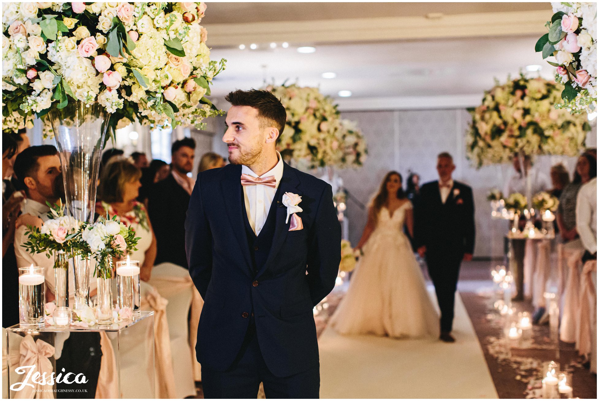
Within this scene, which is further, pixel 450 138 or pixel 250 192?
pixel 450 138

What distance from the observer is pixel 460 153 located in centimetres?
1186

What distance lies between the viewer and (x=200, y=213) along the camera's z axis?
2176mm

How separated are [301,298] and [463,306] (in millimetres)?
5616

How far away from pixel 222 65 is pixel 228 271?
85cm

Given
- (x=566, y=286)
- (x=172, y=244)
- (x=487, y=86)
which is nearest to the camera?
(x=172, y=244)

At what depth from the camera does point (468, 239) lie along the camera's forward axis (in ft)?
18.8

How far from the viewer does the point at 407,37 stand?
527cm

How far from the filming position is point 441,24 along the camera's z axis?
16.9ft

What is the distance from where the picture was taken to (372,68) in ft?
28.2

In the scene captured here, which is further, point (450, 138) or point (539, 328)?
point (450, 138)

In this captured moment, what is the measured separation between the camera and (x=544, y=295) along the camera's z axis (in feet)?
20.3

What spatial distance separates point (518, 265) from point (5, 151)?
6.01 m

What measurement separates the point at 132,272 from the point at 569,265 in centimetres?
405

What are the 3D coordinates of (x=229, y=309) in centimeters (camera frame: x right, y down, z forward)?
(-26, 41, 213)

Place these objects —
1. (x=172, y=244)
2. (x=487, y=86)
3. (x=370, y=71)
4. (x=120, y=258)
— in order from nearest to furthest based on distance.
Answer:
1. (x=120, y=258)
2. (x=172, y=244)
3. (x=370, y=71)
4. (x=487, y=86)

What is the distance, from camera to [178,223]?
14.0 ft

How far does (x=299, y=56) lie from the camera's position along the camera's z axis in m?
7.41

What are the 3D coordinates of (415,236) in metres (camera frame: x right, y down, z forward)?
(1.22, 0.38, 5.88)

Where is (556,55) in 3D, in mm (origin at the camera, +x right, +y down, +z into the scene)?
(979, -549, 2139)

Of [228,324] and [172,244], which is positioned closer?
[228,324]

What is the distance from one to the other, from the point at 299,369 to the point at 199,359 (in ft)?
1.30

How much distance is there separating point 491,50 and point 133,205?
5.43 m
